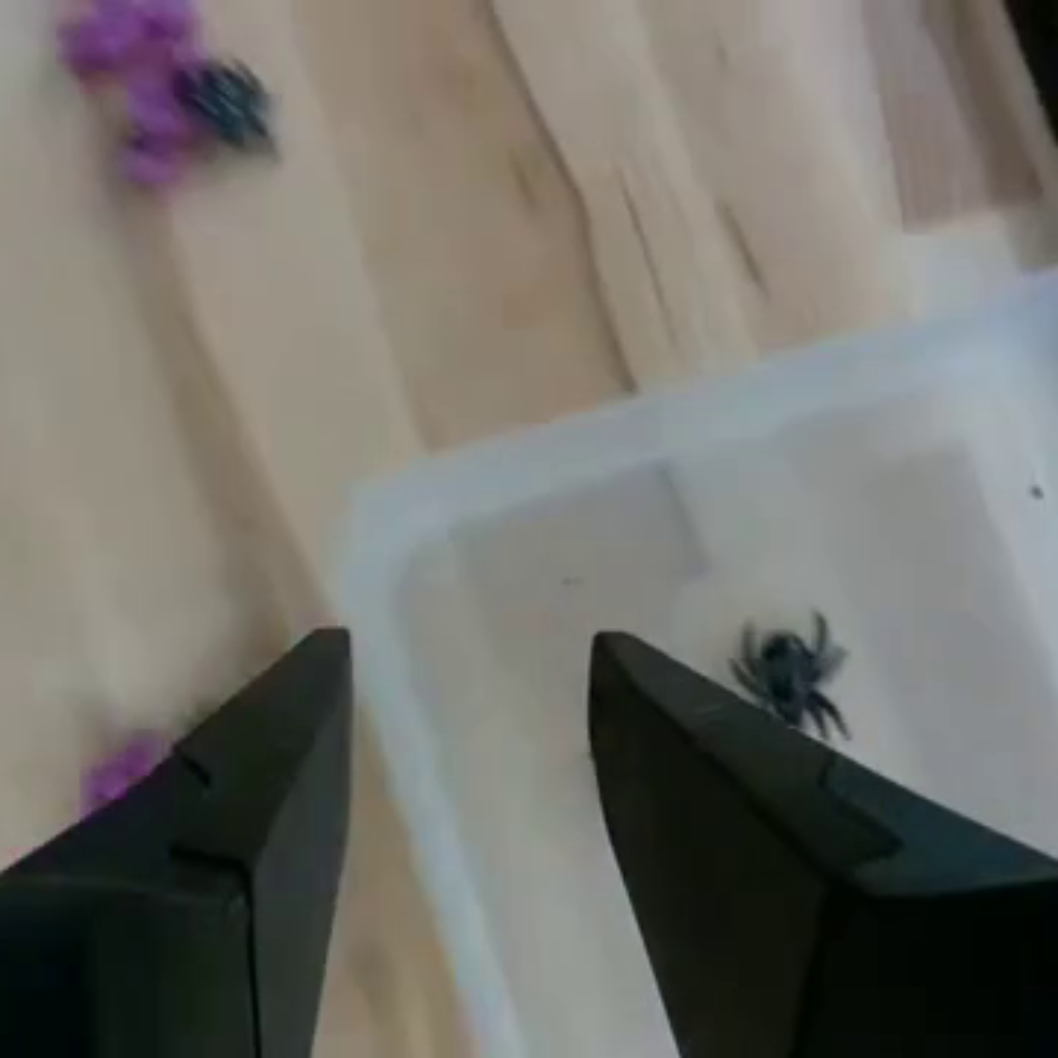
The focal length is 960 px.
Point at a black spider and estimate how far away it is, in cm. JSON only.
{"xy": [794, 674], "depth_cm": 22.7}
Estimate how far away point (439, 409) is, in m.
0.234
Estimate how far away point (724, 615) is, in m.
0.229
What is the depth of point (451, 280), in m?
0.238
